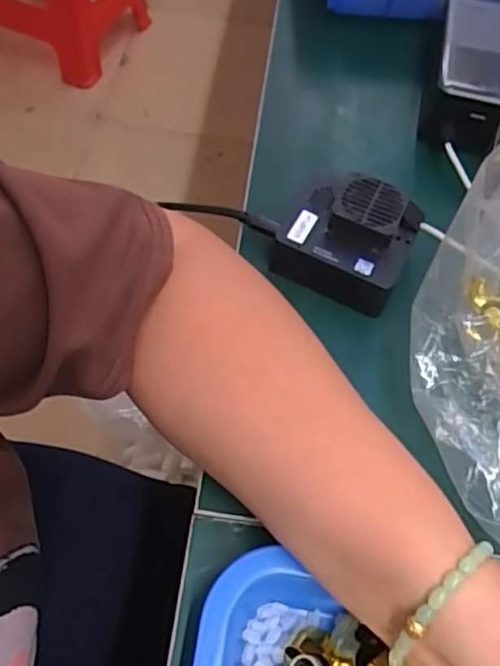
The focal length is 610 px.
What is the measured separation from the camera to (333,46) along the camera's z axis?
20.40 inches

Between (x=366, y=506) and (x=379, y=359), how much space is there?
15.9 cm

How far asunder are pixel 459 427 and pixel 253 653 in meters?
0.146

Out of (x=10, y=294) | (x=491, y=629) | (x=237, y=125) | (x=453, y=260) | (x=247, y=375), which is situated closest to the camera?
(x=491, y=629)

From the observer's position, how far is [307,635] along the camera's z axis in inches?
11.39

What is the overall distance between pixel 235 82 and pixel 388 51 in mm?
1061

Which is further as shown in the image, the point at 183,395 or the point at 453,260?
the point at 453,260

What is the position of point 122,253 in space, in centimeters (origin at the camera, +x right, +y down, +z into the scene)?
(-5.9, -3.7, 28.1)

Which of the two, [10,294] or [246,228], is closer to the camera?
[10,294]

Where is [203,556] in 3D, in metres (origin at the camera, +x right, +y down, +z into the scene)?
(-0.023, 0.109, 0.307)

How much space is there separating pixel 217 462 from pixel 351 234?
0.163 m

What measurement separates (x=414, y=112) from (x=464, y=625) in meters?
0.395

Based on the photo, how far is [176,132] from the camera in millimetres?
1448

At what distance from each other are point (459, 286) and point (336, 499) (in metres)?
0.175

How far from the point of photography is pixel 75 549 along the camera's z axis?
0.569 meters

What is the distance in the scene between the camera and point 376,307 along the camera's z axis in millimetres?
383

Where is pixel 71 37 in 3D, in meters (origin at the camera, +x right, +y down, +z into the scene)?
(-0.441, -0.729, 1.471)

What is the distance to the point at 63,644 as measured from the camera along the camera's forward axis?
0.547 metres

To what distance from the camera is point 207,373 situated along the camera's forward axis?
28.0 centimetres

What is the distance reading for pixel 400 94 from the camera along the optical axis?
1.640ft

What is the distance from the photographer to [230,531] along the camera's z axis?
0.314 metres

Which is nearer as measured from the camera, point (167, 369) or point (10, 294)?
point (10, 294)

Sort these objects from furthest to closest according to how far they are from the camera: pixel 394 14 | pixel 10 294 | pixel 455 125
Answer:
pixel 394 14, pixel 455 125, pixel 10 294
